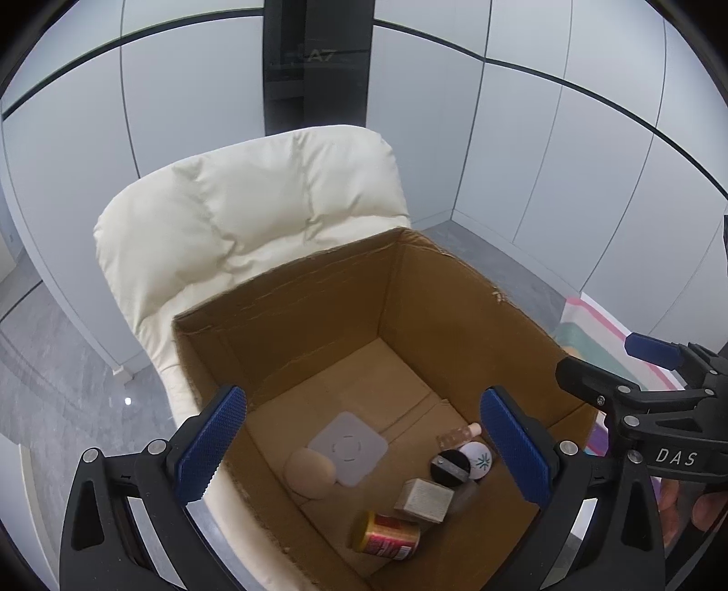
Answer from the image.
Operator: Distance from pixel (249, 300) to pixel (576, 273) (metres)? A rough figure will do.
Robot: Straight line: 1.48 metres.
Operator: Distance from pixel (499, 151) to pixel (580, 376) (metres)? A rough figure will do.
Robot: Straight line: 1.47 metres.
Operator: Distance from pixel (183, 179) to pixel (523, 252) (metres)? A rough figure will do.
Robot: Straight line: 1.54 metres.
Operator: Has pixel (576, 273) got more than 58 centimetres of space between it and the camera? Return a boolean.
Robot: True
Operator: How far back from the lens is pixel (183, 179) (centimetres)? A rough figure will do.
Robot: 30 centimetres from the camera.
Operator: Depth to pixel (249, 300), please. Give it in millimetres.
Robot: It's 250 millimetres away.
